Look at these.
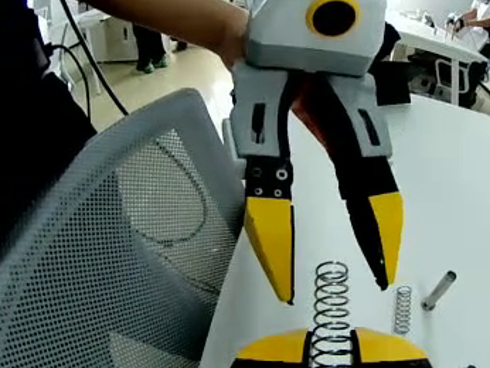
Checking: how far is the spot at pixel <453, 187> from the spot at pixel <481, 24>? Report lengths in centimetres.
238.4 centimeters
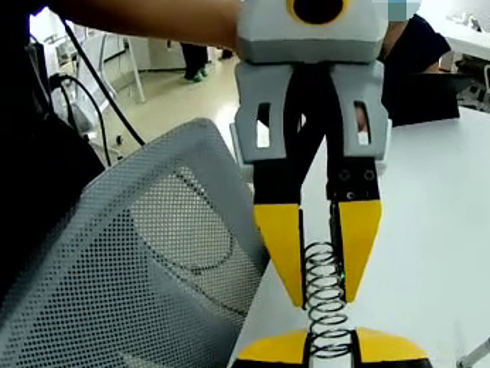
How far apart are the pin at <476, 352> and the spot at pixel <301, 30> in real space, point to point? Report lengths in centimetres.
26.8 centimeters
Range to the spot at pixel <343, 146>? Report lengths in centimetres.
13.9 centimeters
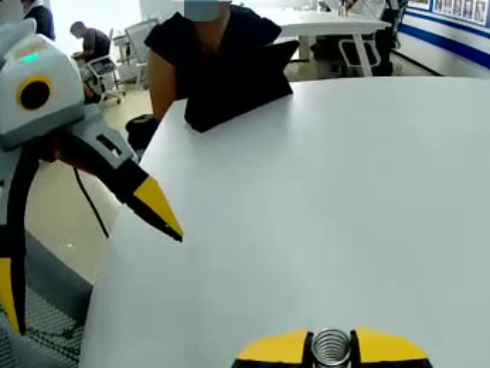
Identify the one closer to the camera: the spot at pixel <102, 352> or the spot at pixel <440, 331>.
The spot at pixel <440, 331>
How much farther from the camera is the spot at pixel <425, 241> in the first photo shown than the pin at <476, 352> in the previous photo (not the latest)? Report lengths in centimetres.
15.9 centimeters
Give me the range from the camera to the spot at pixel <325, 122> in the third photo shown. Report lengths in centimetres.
47.7 centimeters
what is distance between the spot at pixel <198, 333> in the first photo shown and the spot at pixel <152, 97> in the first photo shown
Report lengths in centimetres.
256.8 centimeters
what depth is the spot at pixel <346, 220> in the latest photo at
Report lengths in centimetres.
29.0 centimeters
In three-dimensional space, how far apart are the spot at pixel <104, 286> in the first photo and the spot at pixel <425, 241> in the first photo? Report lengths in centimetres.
36.3 centimeters
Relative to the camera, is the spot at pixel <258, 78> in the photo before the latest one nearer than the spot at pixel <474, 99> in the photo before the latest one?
Yes
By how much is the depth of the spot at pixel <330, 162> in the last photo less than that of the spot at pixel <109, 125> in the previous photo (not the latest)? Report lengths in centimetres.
215.6 centimeters
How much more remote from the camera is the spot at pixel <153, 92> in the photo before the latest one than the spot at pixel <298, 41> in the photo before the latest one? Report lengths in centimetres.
297.6 centimeters
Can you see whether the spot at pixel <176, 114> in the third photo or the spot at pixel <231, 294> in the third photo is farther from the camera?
The spot at pixel <176, 114> in the third photo
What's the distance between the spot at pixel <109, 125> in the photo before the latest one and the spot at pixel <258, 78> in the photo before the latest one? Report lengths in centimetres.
274.3 centimeters
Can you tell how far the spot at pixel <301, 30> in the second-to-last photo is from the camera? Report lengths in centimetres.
13.1 centimeters
